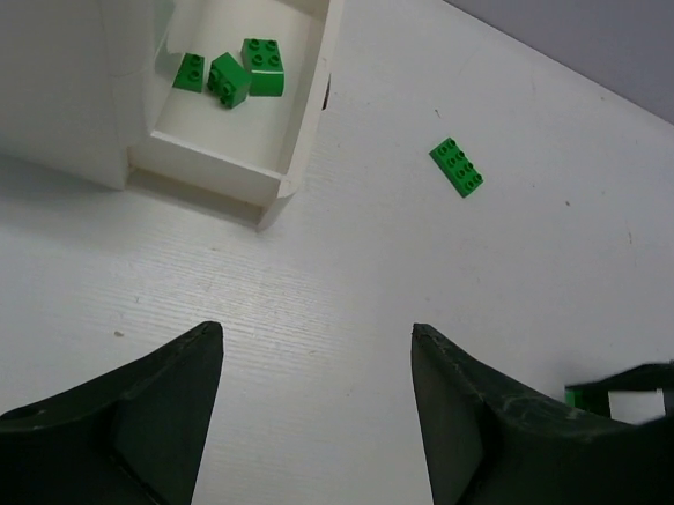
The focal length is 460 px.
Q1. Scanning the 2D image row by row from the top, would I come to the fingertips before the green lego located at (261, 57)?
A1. no

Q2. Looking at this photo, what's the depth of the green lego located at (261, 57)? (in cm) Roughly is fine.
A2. 41

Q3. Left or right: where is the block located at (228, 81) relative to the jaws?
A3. left

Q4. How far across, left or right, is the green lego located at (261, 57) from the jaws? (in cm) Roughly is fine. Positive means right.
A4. -6

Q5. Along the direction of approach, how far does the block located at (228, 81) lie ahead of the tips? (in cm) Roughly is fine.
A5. 30

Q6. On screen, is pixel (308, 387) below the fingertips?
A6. yes

